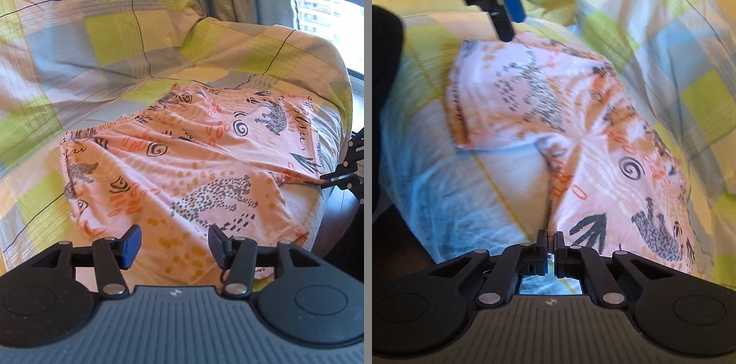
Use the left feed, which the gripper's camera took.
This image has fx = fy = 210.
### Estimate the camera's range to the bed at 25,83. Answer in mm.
297 millimetres.

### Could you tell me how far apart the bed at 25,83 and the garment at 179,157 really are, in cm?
34.4 centimetres.

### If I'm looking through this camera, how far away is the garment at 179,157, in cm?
30.9 centimetres.

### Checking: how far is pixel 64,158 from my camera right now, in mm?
318 millimetres.

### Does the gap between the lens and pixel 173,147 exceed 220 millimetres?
Yes.

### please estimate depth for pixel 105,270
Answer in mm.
70 millimetres.

